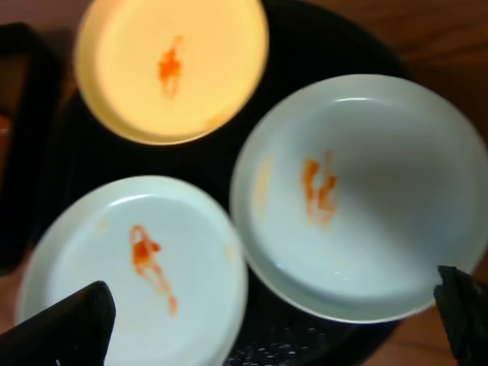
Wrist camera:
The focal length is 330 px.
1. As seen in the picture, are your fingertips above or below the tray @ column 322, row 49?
below
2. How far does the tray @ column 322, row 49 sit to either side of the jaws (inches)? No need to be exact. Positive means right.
2
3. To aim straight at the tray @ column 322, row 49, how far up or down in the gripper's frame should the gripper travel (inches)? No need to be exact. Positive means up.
2
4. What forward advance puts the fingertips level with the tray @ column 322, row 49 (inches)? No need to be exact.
10
